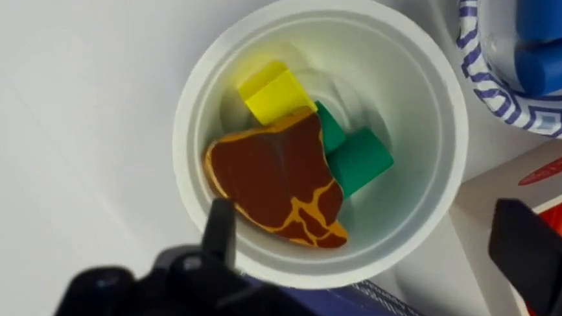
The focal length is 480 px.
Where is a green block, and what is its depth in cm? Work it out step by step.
Position in the image: (360, 159)
Edge pixels: (334, 177), (381, 142)
Apparent size = √((381 - 334)² + (177 - 142)²) = 59 px
True size ≈ 3.4 cm
Depth = focal length · true size / apparent size = 480 · 3.4 / 59 = 27.7 cm
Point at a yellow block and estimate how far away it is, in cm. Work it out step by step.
Position in the image: (273, 93)
Edge pixels: (254, 115), (298, 83)
Apparent size = √((298 - 254)² + (115 - 83)²) = 54 px
True size ≈ 3.0 cm
Depth = focal length · true size / apparent size = 480 · 3.0 / 54 = 26.7 cm
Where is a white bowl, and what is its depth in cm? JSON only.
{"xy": [368, 64], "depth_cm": 27.2}
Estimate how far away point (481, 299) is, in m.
0.359
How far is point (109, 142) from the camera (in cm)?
30.0
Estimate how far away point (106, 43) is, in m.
0.284
